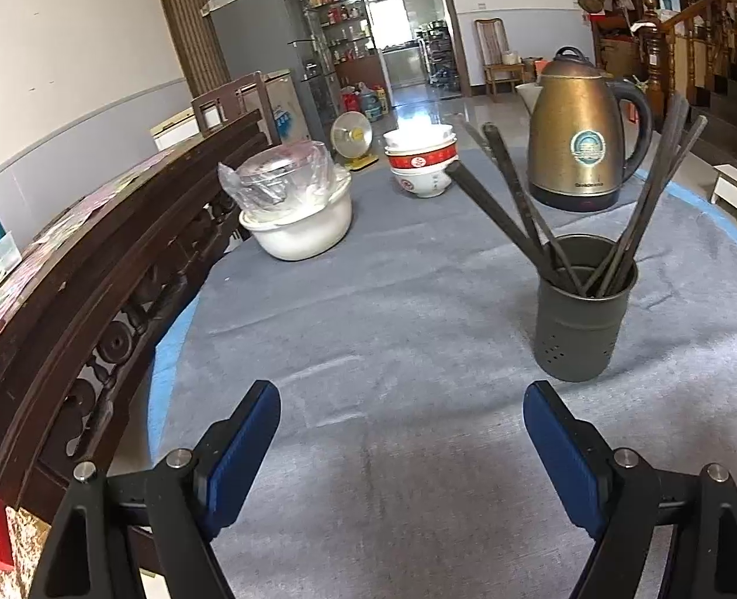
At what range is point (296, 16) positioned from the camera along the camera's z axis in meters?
2.232

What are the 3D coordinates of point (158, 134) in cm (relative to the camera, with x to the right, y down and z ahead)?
(-108.0, -81.1, 144.0)

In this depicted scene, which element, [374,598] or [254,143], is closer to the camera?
[374,598]

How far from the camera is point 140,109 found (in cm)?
147.5

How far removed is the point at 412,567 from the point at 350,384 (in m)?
0.177

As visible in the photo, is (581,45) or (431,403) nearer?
(431,403)

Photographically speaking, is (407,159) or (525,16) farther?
(525,16)

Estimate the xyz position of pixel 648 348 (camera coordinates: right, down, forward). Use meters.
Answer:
(0.253, 0.047, 0.252)

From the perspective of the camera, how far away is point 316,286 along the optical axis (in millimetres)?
467

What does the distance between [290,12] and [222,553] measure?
312.3 cm

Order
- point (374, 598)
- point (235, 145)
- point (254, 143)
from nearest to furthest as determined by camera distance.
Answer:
point (374, 598) < point (235, 145) < point (254, 143)

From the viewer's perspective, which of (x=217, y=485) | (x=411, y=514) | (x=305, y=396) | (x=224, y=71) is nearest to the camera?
(x=217, y=485)

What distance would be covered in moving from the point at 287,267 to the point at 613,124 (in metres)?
0.518

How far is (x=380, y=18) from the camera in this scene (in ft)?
11.170

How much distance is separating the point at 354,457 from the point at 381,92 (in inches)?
167.61

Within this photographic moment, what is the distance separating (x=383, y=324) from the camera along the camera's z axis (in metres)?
0.378

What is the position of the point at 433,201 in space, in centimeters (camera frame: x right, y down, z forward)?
(10.5, -16.0, 56.3)

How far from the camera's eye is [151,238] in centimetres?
48.0

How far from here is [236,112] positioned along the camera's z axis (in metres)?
1.376

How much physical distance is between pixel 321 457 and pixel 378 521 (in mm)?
76

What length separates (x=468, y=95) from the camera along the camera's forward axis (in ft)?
12.084

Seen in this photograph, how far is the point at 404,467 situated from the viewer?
0.254m

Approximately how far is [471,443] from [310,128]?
107.97 inches
